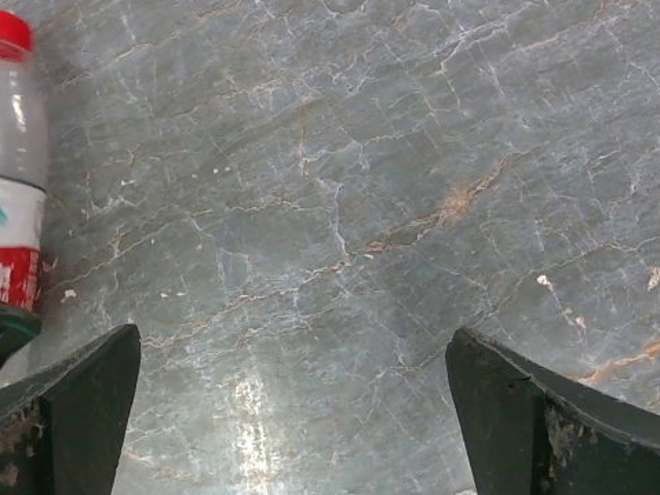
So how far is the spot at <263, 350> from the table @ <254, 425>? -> 4.0cm
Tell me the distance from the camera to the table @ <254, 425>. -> 28.2cm
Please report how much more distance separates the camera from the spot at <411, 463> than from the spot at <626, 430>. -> 18.3cm
